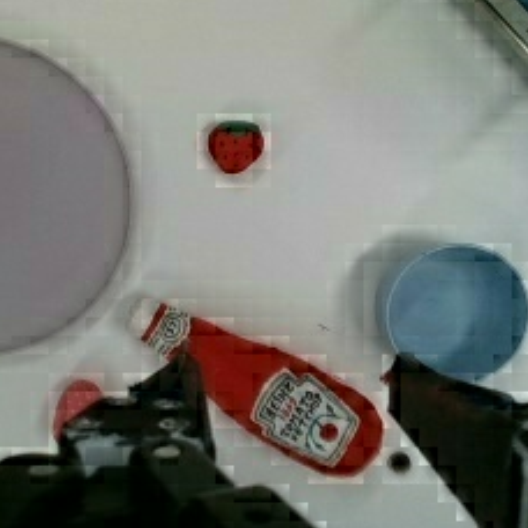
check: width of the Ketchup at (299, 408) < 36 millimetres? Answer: No.
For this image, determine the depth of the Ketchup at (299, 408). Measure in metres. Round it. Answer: 0.53 metres.
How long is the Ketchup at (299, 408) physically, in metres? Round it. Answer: 0.21 metres.
